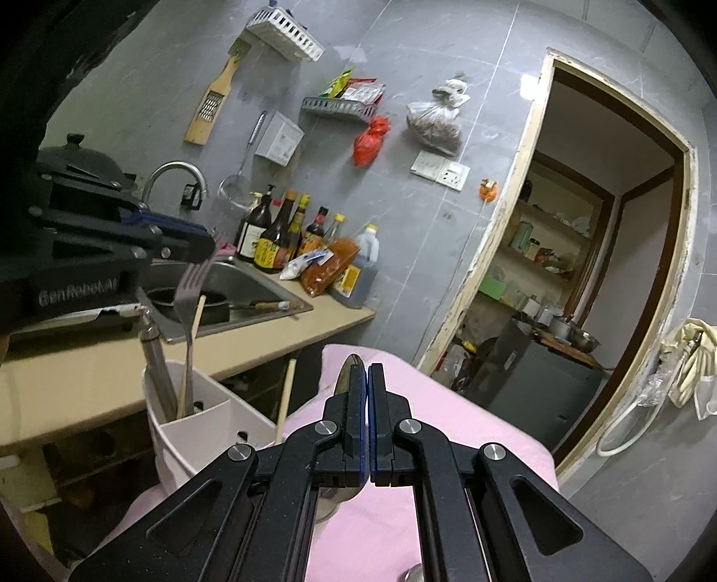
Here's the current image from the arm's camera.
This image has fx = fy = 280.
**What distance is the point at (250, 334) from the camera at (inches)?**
18.8 inches

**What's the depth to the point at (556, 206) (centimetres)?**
164.2 centimetres

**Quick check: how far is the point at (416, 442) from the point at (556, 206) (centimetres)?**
230.6 centimetres

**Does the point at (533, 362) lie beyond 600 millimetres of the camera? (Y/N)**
Y

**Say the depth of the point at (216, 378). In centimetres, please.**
34.7 centimetres

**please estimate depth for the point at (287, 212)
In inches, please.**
31.0 inches

